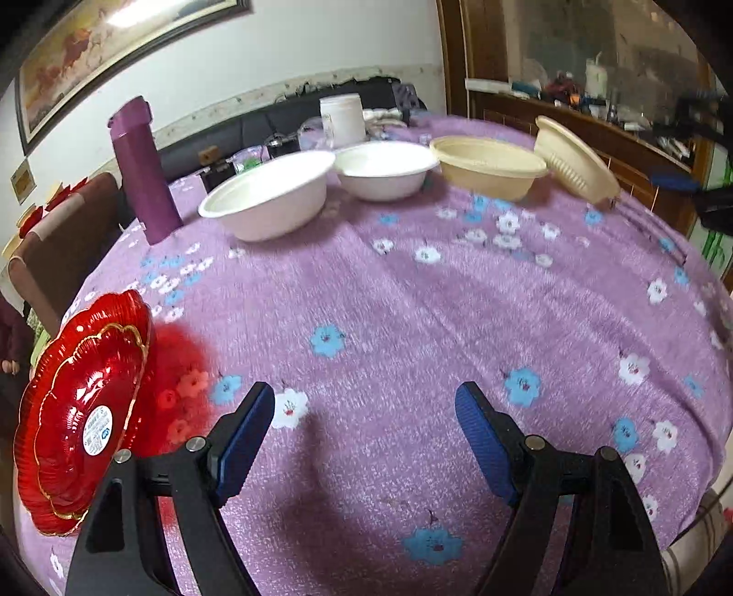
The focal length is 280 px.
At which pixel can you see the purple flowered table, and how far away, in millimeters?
[412,321], 173 millimeters

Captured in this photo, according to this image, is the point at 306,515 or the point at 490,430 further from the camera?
the point at 306,515

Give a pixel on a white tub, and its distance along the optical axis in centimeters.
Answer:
[341,117], 45.2 centimeters

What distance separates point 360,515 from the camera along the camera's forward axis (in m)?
0.098

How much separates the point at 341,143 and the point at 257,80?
52.99 inches

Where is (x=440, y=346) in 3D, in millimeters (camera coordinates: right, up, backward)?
(43, -22, -157)

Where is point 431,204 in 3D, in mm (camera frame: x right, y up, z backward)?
(70, 110, -280)

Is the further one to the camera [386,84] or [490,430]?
[386,84]

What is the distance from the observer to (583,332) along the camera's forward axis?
14.4cm

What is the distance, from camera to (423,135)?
505 millimetres

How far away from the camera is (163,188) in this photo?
295 mm

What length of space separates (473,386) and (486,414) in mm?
20

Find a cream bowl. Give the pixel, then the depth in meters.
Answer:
(490, 167), 0.232 meters

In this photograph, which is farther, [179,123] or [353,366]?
[179,123]

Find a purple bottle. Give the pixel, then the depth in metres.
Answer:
[141, 169], 0.254 metres

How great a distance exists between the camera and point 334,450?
0.121m

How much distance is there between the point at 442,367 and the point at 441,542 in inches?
3.60

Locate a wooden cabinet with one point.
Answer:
[638,144]

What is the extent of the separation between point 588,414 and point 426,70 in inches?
82.19

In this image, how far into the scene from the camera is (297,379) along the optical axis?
0.498 feet

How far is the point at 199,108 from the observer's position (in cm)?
113.8

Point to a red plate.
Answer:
[84, 407]

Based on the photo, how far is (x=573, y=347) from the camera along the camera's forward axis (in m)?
0.140
